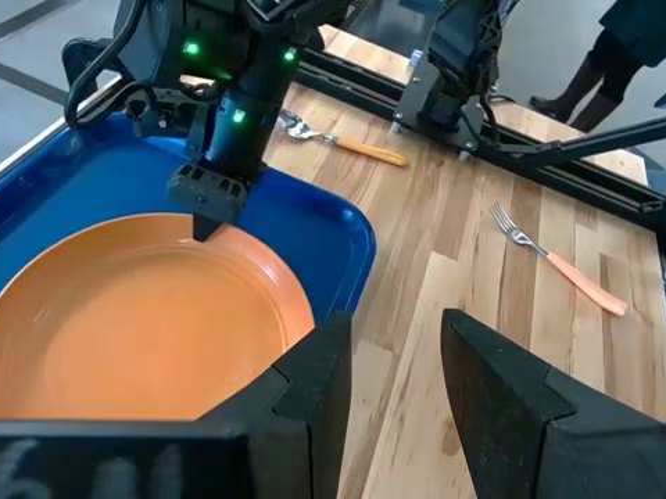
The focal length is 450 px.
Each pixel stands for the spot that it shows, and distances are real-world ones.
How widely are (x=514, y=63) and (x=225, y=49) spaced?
8.058 feet

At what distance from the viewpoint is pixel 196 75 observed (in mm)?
315

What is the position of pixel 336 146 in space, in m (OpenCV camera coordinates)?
(0.006, -0.138, 0.604)

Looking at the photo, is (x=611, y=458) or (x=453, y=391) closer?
(x=611, y=458)

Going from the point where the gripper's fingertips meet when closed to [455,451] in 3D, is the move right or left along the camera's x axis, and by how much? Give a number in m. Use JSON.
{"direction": "right", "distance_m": 0.094}

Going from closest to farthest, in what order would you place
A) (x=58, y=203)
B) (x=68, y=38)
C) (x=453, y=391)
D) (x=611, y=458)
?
(x=611, y=458), (x=453, y=391), (x=58, y=203), (x=68, y=38)

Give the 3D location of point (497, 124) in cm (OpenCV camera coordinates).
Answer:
(24.9, -19.0, 66.4)

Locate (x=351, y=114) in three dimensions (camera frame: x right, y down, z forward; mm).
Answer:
(28, -196, 652)

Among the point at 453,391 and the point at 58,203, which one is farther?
the point at 58,203

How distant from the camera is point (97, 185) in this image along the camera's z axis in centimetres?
48.8

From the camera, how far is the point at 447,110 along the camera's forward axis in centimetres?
61.6

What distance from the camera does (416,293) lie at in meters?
0.490

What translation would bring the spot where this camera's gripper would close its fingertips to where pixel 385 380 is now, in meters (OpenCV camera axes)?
(0.033, 0.105, 0.315)

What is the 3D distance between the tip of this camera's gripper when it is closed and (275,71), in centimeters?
28.3

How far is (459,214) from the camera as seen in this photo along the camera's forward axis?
57.7cm

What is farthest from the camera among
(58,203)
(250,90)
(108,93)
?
(108,93)

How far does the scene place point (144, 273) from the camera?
16.83 inches

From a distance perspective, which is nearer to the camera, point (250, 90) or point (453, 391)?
point (453, 391)

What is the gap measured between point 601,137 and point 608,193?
0.360 ft

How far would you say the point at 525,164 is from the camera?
2.086 feet

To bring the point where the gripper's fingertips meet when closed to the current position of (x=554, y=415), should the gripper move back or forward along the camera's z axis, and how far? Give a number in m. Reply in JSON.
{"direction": "back", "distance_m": 0.051}

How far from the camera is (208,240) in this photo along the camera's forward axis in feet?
1.439

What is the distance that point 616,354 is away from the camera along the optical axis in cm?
49.3

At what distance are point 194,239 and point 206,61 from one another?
0.181 m

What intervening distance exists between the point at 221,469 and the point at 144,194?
0.502 metres

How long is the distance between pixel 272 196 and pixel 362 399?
252mm
